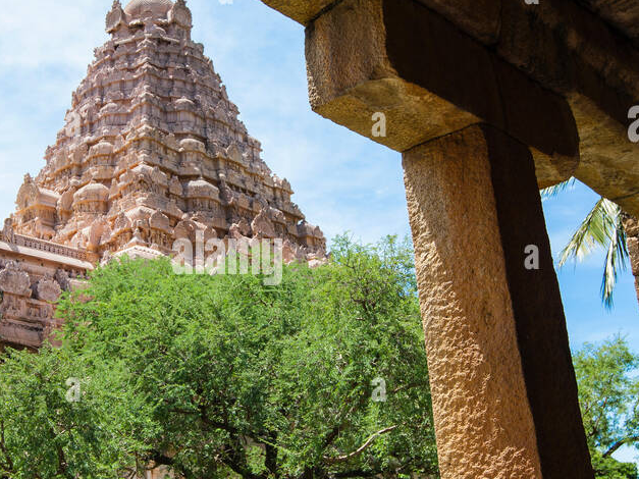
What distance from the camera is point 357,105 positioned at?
322cm

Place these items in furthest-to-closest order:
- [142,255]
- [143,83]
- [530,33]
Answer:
[143,83] → [142,255] → [530,33]

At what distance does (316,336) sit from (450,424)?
8468 millimetres

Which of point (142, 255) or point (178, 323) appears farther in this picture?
point (142, 255)

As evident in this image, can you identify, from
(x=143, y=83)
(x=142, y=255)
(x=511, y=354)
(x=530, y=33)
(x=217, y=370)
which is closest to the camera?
(x=511, y=354)

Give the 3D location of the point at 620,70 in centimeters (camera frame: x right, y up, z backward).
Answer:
(157, 88, -457)

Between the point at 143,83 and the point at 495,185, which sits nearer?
the point at 495,185

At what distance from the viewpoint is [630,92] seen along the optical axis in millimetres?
4703

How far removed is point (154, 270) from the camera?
60.3 feet

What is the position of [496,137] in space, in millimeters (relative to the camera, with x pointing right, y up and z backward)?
(705, 406, -3415)

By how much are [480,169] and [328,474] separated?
31.0 ft

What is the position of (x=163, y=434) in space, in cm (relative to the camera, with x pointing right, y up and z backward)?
(-212, -265, -1063)

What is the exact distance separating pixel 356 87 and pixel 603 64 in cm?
190

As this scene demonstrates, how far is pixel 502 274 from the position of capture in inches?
123

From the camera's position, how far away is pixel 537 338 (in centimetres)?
315

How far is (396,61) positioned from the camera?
303 cm

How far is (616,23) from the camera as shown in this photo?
15.0 ft

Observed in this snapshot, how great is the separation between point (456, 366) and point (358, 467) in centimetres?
955

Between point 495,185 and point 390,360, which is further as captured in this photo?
point 390,360

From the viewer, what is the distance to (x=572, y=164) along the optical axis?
13.1 feet

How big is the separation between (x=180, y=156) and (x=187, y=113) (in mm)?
2954

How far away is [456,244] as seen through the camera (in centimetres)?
326

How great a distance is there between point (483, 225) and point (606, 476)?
2336 centimetres
